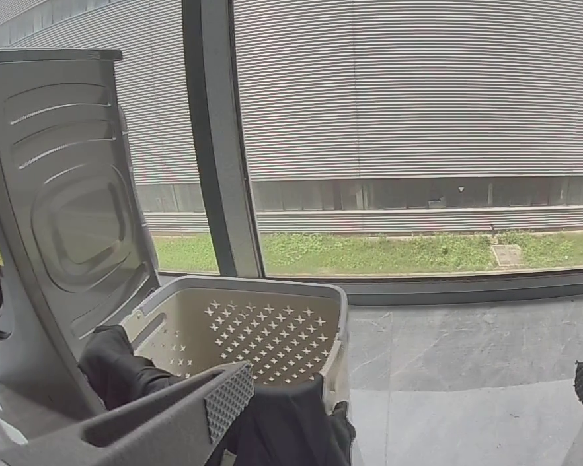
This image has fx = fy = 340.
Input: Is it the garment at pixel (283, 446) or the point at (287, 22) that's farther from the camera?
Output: The point at (287, 22).
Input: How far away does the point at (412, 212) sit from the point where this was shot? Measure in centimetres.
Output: Approximately 101.4 cm.
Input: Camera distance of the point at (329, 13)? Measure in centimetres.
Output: Approximately 84.1 cm.
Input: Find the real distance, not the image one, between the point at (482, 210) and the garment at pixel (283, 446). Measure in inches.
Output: Approximately 34.1 in.
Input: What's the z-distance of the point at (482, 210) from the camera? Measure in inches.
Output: Approximately 37.1 in.
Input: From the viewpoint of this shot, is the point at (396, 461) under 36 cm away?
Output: No.
